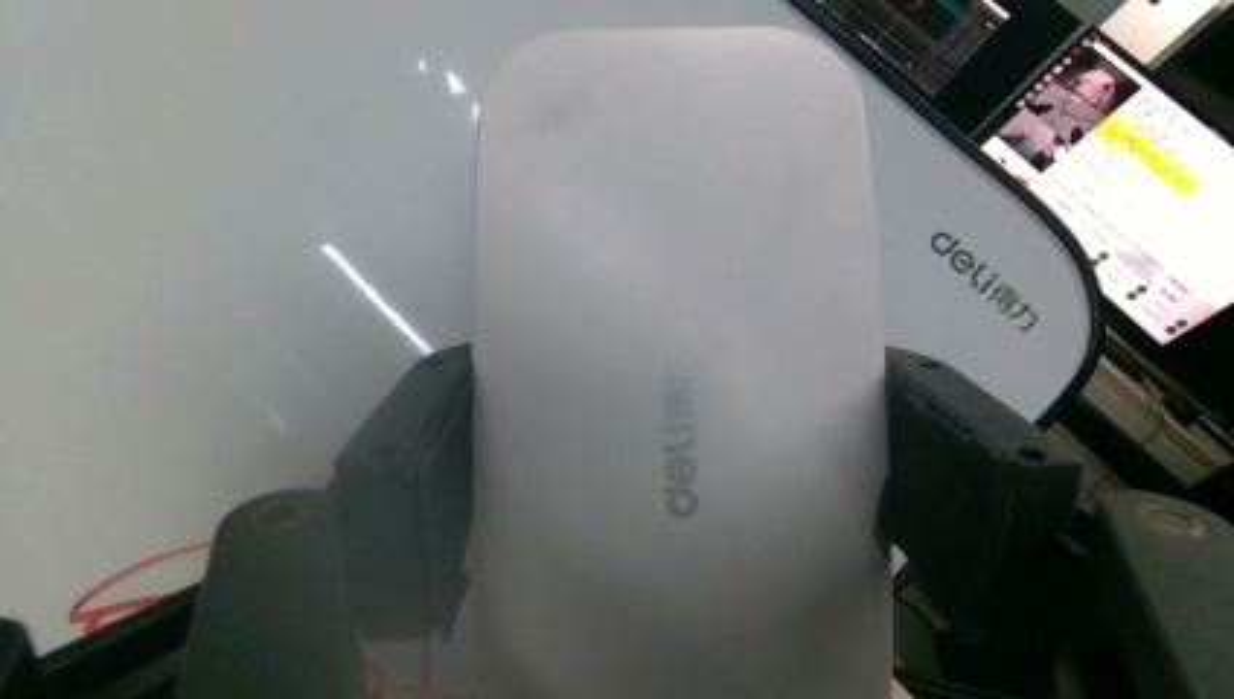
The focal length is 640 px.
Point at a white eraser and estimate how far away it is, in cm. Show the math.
Position in the image: (679, 554)
Edge pixels: (475, 364), (883, 364)
Size in the image = 883 − 475 = 408 px
Actual size ≈ 5.8 cm
Distance = focal length × actual size / size in the image = 640 × 5.8 / 408 = 9.1 cm
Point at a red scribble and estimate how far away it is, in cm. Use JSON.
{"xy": [129, 575], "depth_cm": 14.3}
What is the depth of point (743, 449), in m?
0.09
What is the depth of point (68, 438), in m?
0.15
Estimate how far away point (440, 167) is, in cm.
15.6
